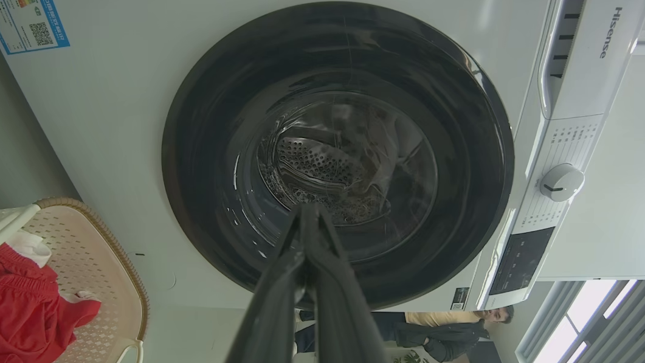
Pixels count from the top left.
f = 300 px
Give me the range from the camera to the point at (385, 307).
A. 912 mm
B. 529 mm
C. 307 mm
B.
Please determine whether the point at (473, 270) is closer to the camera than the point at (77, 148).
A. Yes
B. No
B.
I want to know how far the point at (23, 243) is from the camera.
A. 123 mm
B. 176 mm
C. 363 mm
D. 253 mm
C.
